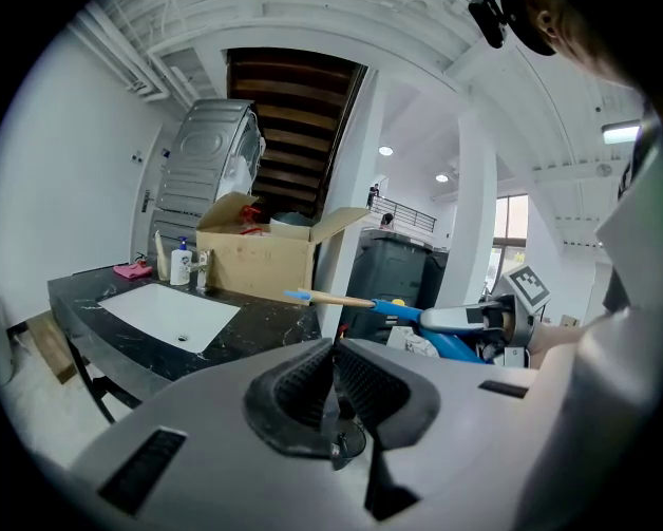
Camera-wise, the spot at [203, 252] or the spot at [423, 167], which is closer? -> the spot at [203, 252]
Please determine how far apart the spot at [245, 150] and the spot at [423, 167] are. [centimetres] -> 699.5cm
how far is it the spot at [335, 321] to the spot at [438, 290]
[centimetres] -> 97.4cm
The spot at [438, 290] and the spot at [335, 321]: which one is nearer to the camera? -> the spot at [335, 321]
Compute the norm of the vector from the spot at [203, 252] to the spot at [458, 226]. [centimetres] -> 156.7cm
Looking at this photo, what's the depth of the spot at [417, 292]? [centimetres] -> 115.7cm
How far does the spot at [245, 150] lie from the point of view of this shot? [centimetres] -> 90.2cm
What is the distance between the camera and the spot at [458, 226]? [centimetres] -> 100.0cm
